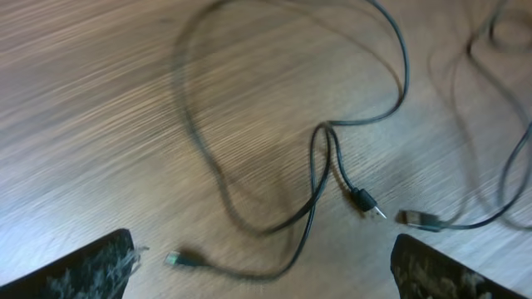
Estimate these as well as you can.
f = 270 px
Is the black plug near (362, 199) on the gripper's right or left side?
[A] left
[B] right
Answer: [B]
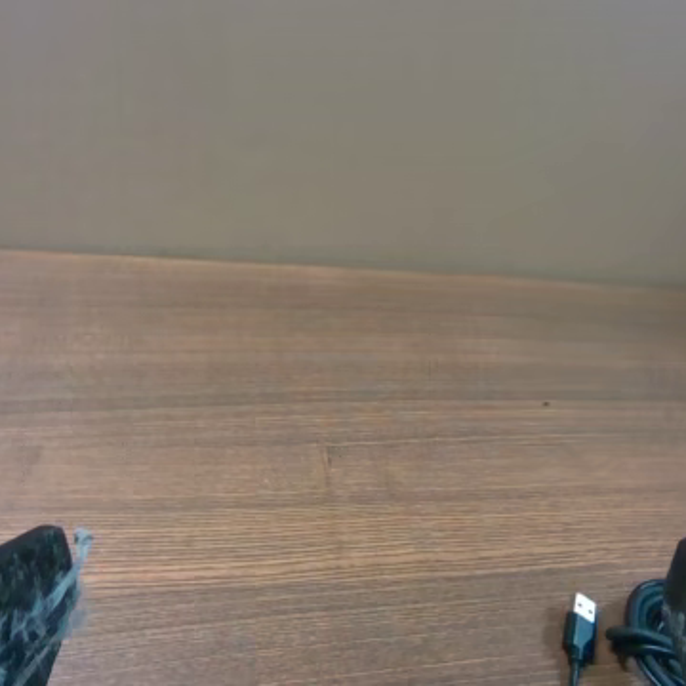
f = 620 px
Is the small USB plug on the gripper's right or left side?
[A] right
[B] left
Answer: [A]
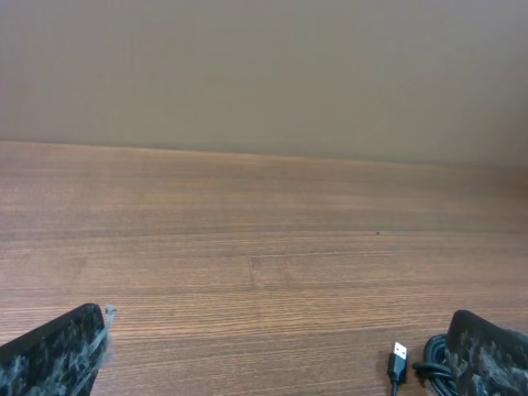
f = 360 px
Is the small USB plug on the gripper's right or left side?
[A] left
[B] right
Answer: [B]
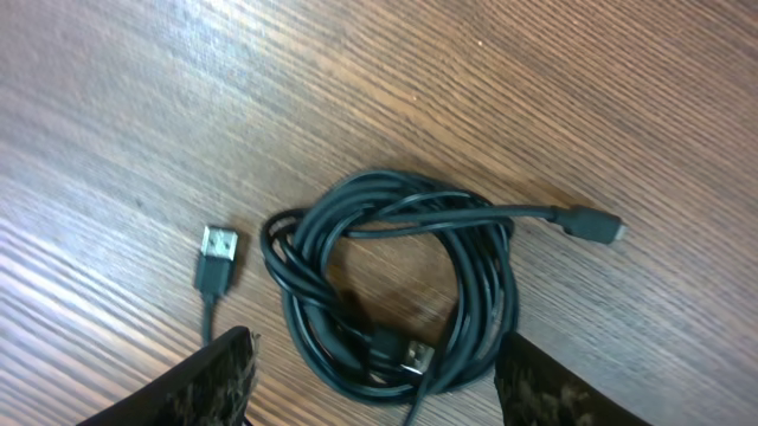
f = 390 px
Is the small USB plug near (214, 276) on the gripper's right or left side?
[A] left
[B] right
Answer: [A]
